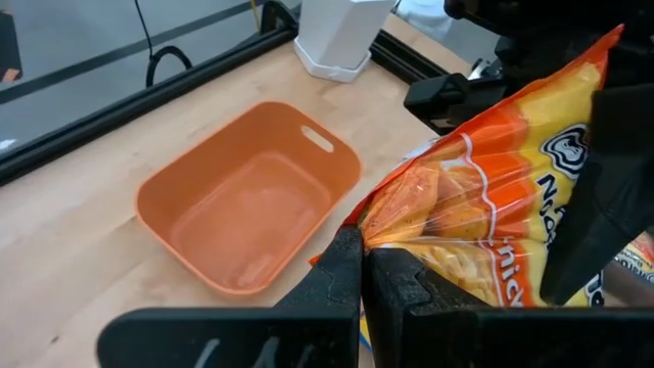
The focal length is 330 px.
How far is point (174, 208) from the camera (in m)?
0.337
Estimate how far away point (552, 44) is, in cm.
14.2
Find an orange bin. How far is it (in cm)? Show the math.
Location: (235, 204)
Endpoints: (197, 146), (306, 239)
Size in pixels = √((306 - 197)² + (239 - 146)²) = 143 px
Physical size ≈ 15.4 cm
Depth = focal length · physical size / size in pixels = 330 · 15.4 / 143 = 35.5 cm
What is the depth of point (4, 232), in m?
0.310
